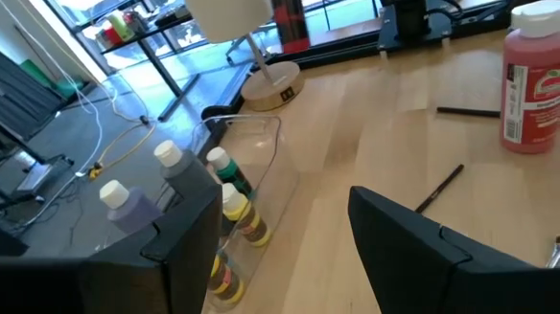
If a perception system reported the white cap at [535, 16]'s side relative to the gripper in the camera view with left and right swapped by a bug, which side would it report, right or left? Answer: Left.
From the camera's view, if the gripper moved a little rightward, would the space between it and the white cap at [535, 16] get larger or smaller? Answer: Smaller.
